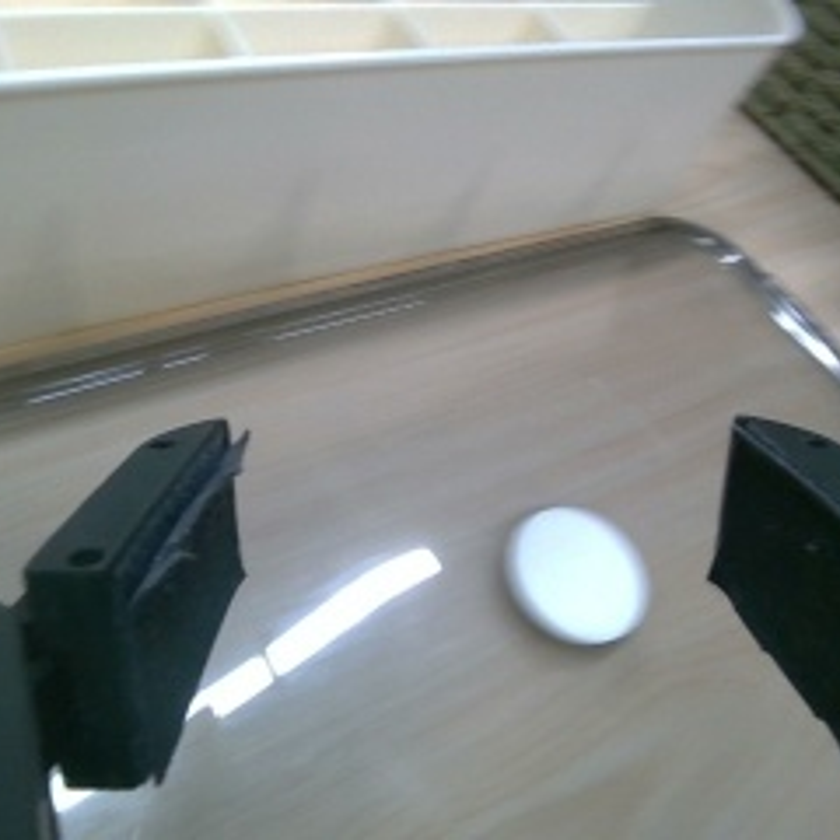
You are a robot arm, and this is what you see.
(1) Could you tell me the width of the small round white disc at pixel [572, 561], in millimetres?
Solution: 36 millimetres.
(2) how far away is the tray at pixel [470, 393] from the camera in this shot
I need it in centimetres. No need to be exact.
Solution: 22 centimetres.
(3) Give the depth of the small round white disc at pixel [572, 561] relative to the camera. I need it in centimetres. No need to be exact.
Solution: 18 centimetres.
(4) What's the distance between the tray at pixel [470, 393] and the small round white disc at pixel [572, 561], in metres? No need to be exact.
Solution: 0.06 metres.
